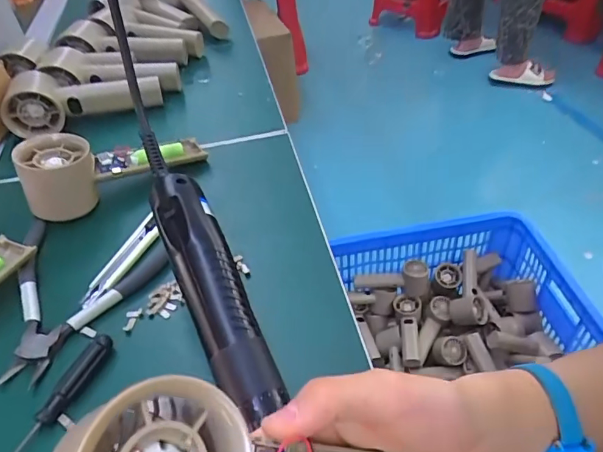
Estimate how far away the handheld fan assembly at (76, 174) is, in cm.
43.5
